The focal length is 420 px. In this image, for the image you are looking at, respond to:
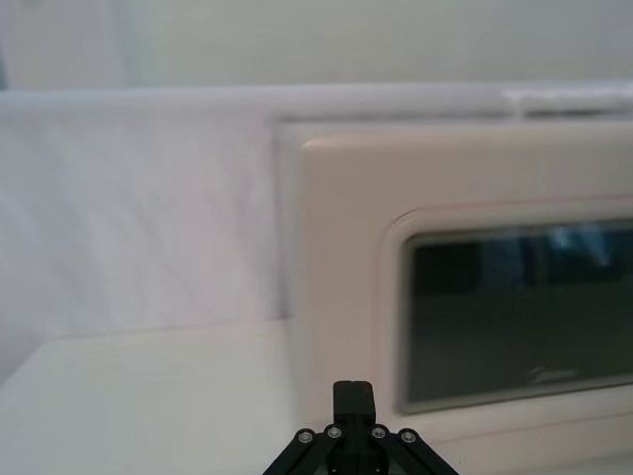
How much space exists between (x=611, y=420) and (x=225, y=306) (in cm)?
41.3

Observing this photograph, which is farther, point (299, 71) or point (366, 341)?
point (299, 71)

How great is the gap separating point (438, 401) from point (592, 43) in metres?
0.659

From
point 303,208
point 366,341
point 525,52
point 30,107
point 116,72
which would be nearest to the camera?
point 303,208

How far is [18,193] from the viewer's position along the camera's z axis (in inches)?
18.27

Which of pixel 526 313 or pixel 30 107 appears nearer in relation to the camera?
pixel 526 313

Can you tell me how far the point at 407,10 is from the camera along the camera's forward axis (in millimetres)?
559

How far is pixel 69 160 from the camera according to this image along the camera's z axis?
0.461 m

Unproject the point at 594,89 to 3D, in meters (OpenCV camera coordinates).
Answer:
(0.353, -0.189, 0.523)

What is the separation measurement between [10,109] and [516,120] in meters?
0.567

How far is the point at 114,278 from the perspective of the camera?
509mm

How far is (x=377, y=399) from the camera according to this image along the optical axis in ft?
0.831

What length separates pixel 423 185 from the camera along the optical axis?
21.5cm

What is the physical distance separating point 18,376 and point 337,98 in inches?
18.02

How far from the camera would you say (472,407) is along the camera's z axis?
27.1 centimetres

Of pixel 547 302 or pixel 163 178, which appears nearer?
pixel 547 302

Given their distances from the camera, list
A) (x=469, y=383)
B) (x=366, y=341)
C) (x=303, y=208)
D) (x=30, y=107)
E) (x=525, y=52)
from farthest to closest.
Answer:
(x=525, y=52)
(x=30, y=107)
(x=469, y=383)
(x=366, y=341)
(x=303, y=208)

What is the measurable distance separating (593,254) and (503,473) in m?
0.166

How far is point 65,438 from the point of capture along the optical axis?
0.352 metres

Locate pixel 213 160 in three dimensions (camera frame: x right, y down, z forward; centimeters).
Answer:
(-11.7, -8.8, 48.3)

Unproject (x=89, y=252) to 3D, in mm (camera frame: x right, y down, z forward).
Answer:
(-265, 17, 495)

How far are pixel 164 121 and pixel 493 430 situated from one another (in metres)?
0.426

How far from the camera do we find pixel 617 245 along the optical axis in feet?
0.814
